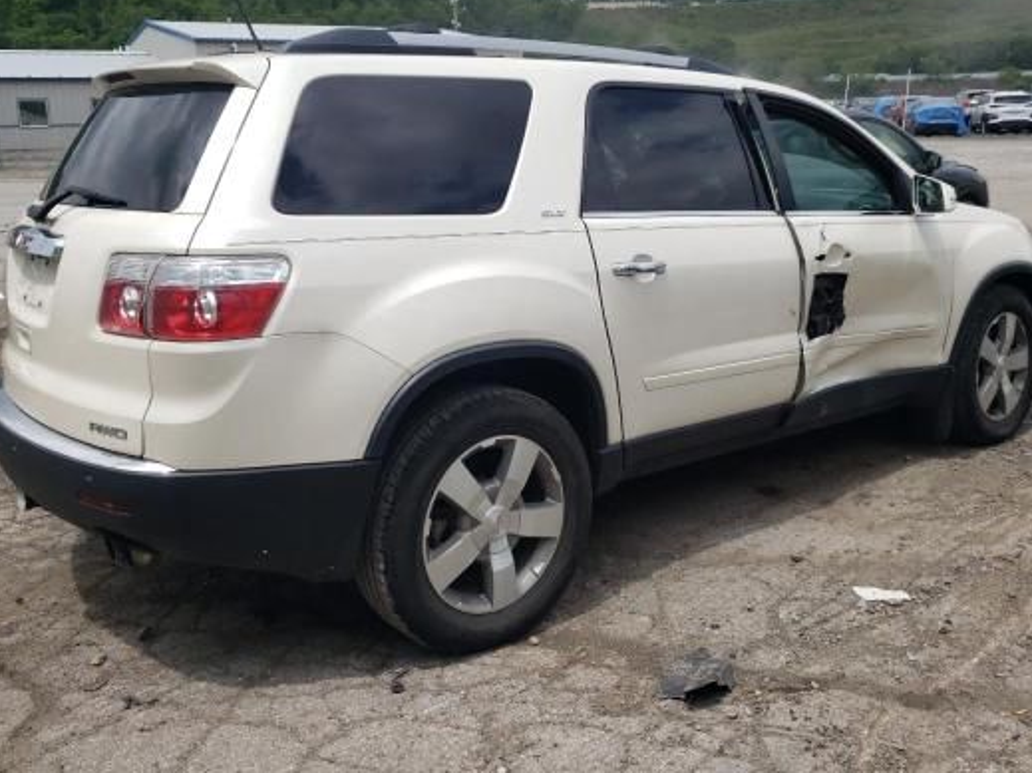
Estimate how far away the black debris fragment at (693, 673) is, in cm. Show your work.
Edges: (660, 678), (735, 678)
True size ~ 21.6 cm
Apparent size = 735 - 660 = 75 px
Focal length ~ 1110 px
Distance = focal length * true size / apparent size = 1110 * 21.6 / 75 = 319.7 cm
